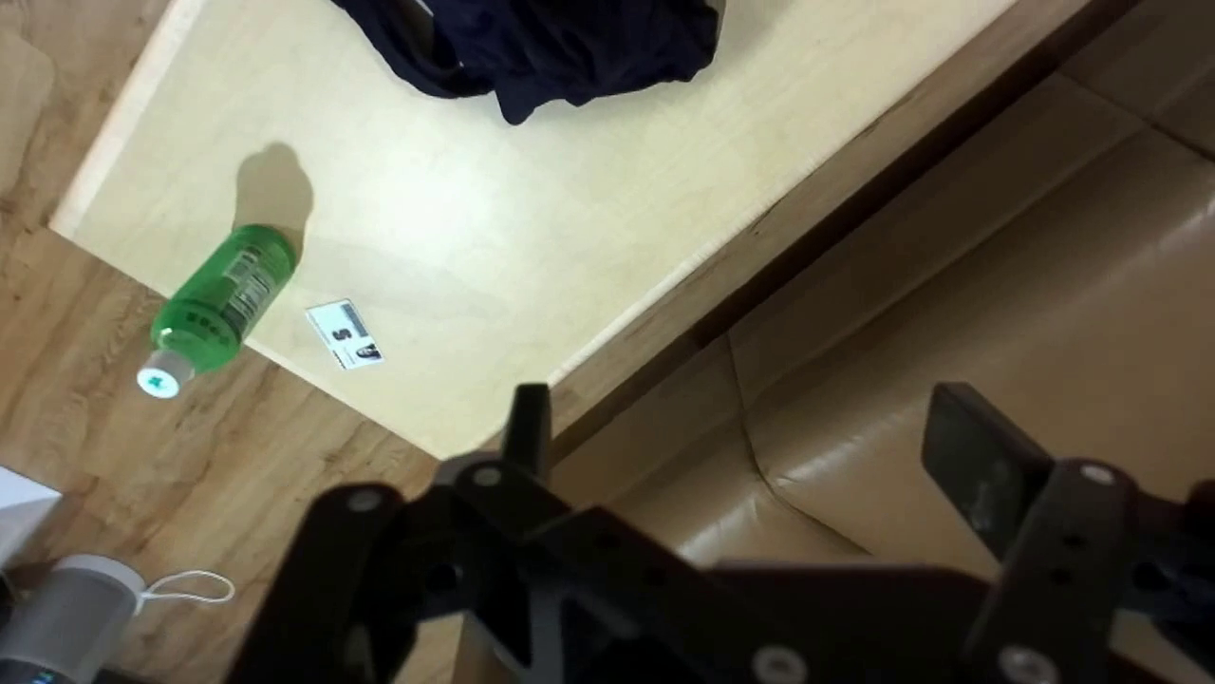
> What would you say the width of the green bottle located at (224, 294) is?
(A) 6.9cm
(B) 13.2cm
A
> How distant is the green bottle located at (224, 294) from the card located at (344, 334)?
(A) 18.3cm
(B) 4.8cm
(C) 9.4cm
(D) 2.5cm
A
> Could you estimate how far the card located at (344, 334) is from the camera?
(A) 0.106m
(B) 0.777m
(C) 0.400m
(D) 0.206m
B
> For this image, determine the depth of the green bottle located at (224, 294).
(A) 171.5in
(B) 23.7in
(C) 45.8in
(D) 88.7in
B
